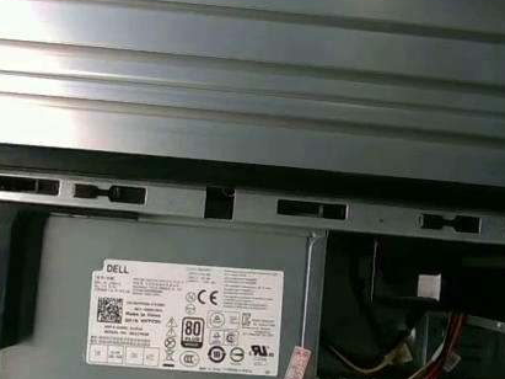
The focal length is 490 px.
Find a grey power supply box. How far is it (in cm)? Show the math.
Position in the image: (156, 311)
Opposite edges: (36, 306), (318, 327)
Span in pixels = sqrt((318 - 36)**2 + (327 - 306)**2) = 283 px
Real span ~ 11.4 cm
Distance = focal length * real span / span in pixels = 490 * 11.4 / 283 = 19.7 cm
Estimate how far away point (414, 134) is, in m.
0.362
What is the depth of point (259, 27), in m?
0.362
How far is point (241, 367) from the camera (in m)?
0.196
